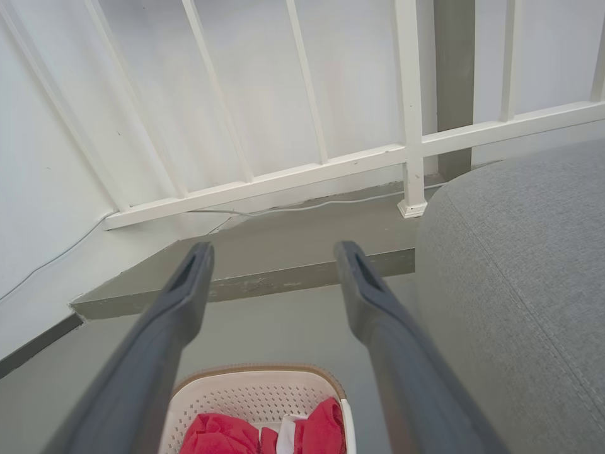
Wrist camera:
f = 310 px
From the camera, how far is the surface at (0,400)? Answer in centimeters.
68.4 cm or so.
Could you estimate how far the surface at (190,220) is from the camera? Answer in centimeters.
Depth: 102.0 cm.
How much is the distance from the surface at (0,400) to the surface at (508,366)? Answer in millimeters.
Best guess: 1091 mm.
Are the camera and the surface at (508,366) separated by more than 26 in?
no
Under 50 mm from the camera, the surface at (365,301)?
no
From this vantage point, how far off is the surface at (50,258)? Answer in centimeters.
It's 77.0 cm away.
